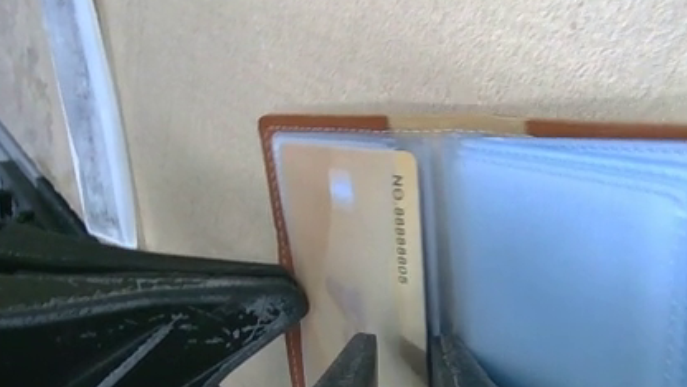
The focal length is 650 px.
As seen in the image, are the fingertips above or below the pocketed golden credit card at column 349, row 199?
below
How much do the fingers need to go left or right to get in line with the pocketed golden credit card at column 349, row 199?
14 mm left
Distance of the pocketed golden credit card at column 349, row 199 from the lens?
161 mm
